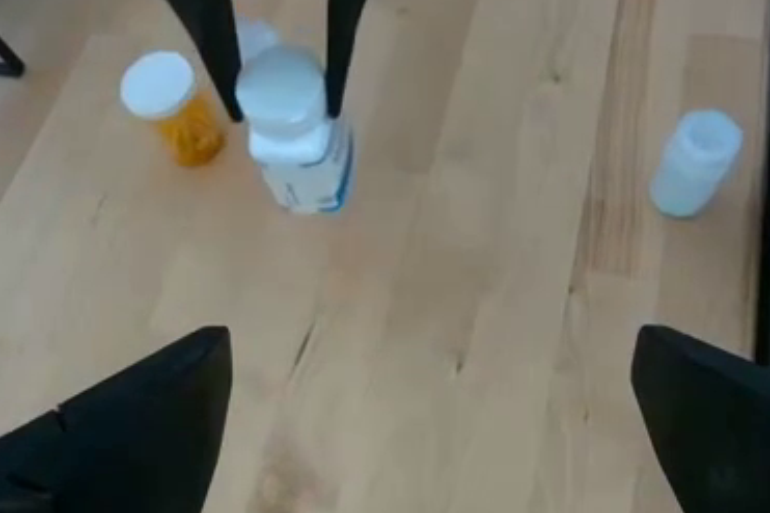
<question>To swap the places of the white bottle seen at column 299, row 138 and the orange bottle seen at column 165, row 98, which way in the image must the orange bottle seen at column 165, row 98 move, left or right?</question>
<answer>right</answer>
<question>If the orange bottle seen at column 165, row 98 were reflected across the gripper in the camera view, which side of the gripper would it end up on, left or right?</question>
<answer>right</answer>
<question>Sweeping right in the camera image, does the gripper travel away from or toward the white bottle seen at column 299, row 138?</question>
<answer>away from</answer>
